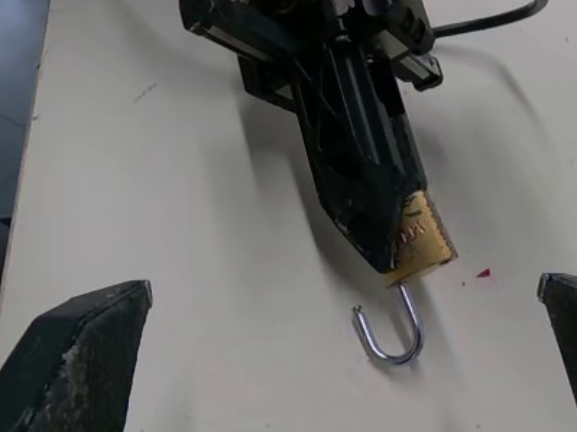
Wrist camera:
The range from the camera to the thin shackle at 392,331 is 19 cm.
In terms of distance to the camera, between the point at 368,348 and the point at 84,109 the larger belongs to the point at 84,109.
Looking through the camera, the point at 305,335 is about 18 cm away.
The range from the camera to the point at 378,195 is 16 cm.
